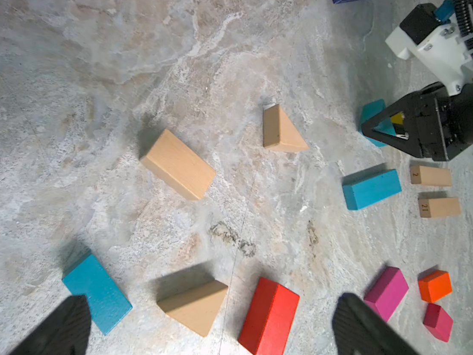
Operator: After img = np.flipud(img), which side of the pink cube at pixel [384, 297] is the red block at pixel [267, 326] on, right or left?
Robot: left
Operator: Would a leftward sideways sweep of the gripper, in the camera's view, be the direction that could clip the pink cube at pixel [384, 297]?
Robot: no
